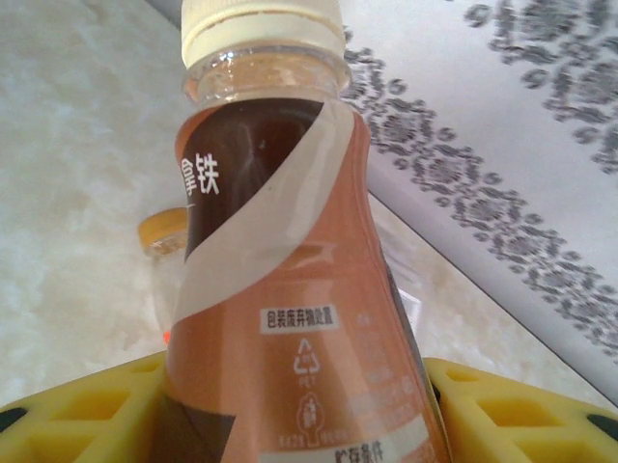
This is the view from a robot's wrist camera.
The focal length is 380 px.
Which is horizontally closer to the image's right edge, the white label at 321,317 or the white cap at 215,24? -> The white label
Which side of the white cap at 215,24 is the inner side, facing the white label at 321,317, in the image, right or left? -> Right
